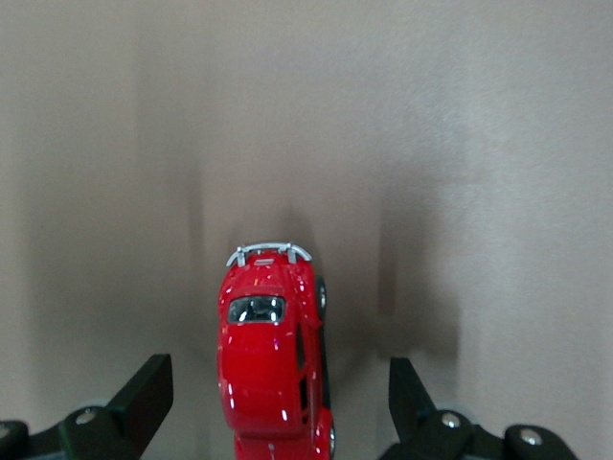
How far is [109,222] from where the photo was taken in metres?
0.189

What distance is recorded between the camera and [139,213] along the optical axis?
0.185m

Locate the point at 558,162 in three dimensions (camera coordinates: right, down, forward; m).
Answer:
(0.099, -0.027, 0.146)

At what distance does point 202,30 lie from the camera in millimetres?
170

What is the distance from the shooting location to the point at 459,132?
0.500ft

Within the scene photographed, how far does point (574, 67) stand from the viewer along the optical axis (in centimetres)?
14.2

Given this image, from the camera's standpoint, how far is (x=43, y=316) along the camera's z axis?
20.3cm

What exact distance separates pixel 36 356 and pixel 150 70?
170mm

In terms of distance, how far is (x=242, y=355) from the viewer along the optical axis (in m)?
0.134

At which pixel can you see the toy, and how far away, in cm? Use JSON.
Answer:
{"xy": [270, 359], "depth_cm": 13.2}

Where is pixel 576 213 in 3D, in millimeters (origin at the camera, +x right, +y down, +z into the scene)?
(107, -7, 146)

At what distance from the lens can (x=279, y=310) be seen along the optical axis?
0.136 meters

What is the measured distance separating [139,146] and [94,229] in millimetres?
51

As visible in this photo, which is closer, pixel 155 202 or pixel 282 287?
pixel 282 287

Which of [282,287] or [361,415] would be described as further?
[361,415]

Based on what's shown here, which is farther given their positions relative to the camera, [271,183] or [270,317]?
[271,183]

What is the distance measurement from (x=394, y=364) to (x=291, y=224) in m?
0.073

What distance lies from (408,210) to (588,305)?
81mm
